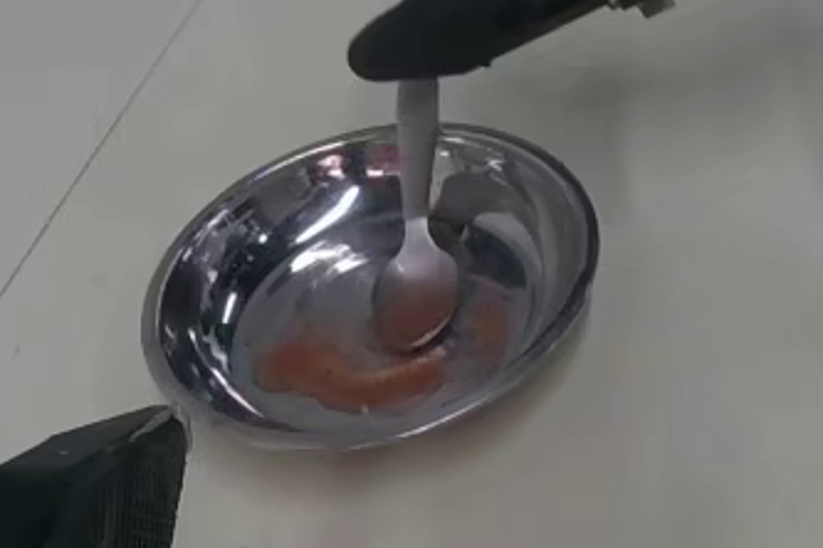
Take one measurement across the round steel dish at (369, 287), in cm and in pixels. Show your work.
True size ≈ 13.9 cm
Edge pixels: (156, 379), (583, 196)
Apparent size = √((583 − 156)² + (379 − 196)²) = 465 px
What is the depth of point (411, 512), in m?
0.262
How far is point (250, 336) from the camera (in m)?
0.315
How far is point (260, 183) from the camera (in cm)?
33.5
